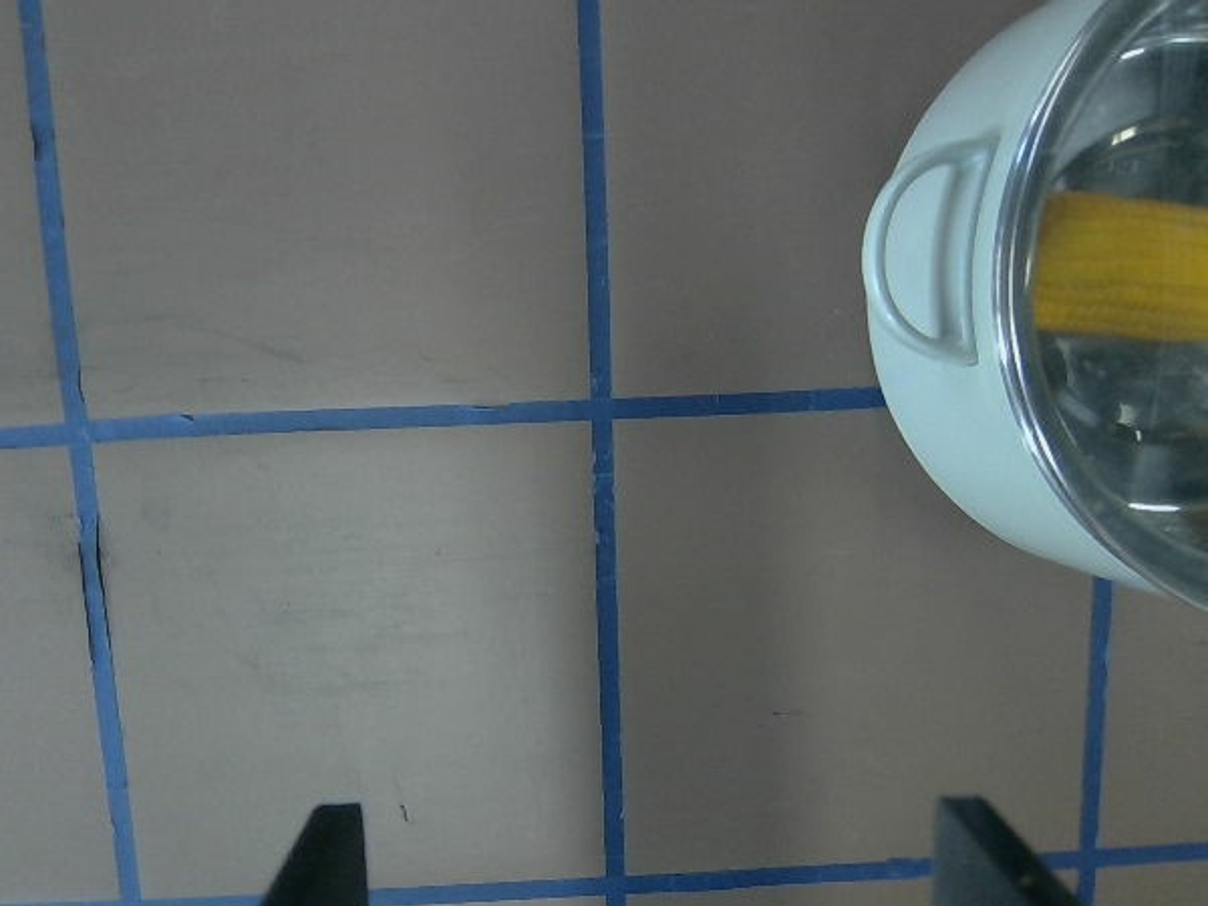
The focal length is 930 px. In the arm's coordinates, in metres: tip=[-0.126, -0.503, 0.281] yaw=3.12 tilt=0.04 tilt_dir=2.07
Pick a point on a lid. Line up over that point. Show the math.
Lid: at (1102, 230)
Spot straight below the gripper: (585, 527)
Gap right in the image ≈ 0.182 m
Gap up in the image ≈ 0.124 m
Image right, in the arm's axes = (cos(yaw), sin(yaw)) = (cos(3.12), sin(3.12)) = (-1.000, 0.022)
Image up, in the arm's axes = (-sin(yaw), cos(yaw)) = (-0.022, -1.000)
Move = gap right × image right + gap up × image up = 0.182 × (-1.000, 0.022) + 0.124 × (-0.022, -1.000) = (-0.185, -0.120) m
Goal = tip + move = (-0.126, -0.503) + (-0.185, -0.120) = (-0.311, -0.623) m
Length of the move = √((-0.185)² + (-0.120)²) = 0.221 m
Lined up already (within 0.02 m)? 0.221 ≥ 0.02, so no
